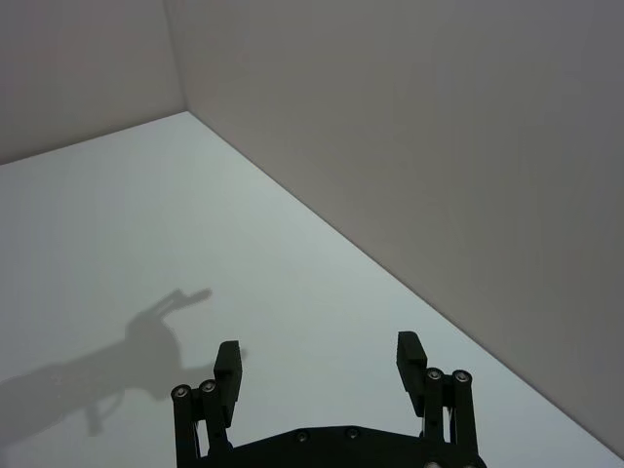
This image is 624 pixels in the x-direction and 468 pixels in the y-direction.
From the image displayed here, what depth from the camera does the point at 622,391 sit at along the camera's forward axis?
0.32 m

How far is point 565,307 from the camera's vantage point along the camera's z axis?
33.1cm

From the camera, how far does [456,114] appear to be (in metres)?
0.34

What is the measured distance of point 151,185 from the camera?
0.66m

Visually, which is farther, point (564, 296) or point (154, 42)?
point (154, 42)

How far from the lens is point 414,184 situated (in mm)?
415

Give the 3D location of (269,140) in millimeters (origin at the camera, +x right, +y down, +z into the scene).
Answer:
(-65, -153, 630)

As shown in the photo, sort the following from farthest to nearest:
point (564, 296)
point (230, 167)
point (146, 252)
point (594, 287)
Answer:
1. point (230, 167)
2. point (146, 252)
3. point (564, 296)
4. point (594, 287)

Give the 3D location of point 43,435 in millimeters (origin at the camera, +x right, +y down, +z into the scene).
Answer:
(-269, 204, 385)

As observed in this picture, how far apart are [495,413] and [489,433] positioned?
0.85 inches

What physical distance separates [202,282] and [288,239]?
13.5 cm

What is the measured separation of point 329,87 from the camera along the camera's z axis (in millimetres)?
457

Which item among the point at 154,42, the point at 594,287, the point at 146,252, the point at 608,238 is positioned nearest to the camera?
the point at 608,238

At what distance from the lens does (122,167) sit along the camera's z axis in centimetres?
69.6

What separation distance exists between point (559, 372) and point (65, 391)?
51.1 cm

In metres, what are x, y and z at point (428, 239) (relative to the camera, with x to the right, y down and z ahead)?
(0.135, 0.006, 0.434)

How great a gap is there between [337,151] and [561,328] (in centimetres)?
31.1

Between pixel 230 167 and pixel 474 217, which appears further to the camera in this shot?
pixel 230 167

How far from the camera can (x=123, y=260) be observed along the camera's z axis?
545 millimetres

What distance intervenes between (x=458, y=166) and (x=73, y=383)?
46.6 centimetres

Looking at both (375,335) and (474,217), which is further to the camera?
(375,335)

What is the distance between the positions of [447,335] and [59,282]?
1.679ft

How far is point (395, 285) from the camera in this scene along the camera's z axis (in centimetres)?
50.6
